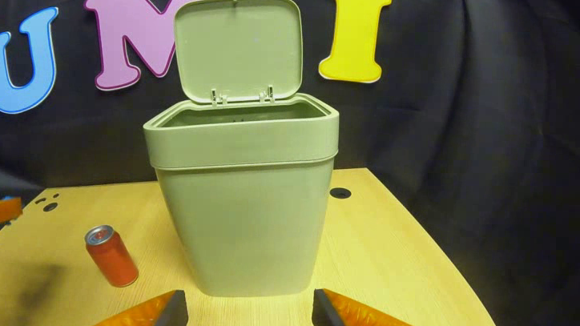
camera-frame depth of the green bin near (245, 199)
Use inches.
9.4 inches

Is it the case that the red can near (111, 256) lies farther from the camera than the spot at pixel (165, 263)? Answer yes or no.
No

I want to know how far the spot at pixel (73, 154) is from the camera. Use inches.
21.2 inches

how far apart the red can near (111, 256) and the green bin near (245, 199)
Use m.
0.243 meters

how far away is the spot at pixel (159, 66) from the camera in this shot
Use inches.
18.2 inches

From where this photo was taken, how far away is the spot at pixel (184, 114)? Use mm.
344 millimeters

